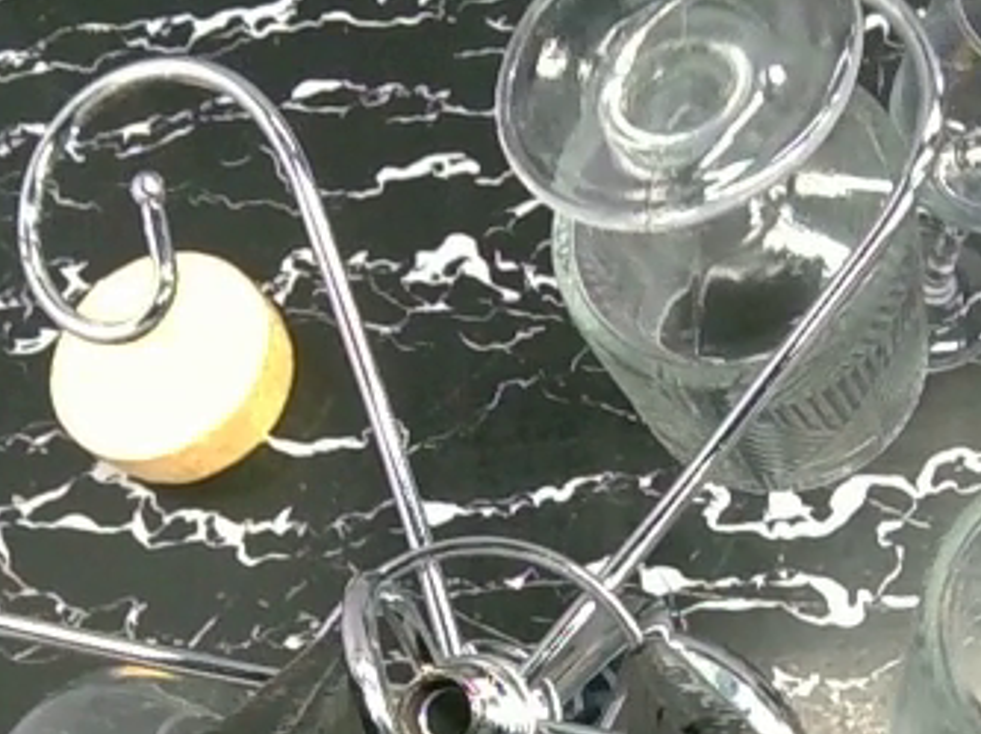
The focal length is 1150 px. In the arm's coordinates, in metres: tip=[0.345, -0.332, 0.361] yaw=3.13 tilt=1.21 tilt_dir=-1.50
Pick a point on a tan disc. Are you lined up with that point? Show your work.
Tan disc: at (172, 405)
Spot straight below the gripper: (517, 691)
Gap right in the picture: about -0.213 m
Gap up in the picture: about 0.187 m
Picture right, in the arm's axes = (cos(yaw), sin(yaw)) = (cos(3.13), sin(3.13)) = (-1.000, 0.012)
Picture up, in the arm's axes = (-sin(yaw), cos(yaw)) = (-0.012, -1.000)
Move = gap right * picture right + gap up * picture up = -0.213 * (-1.000, 0.012) + 0.187 * (-0.012, -1.000) = (0.211, -0.190) m
Goal = tip + move = (0.345, -0.332) + (0.211, -0.190) = (0.556, -0.522) m
Length of the move = sqrt(0.211^2 + (-0.190)^2) = 0.284 m
Lined up (within 0.02 m)? 0.284 >= 0.02, so no
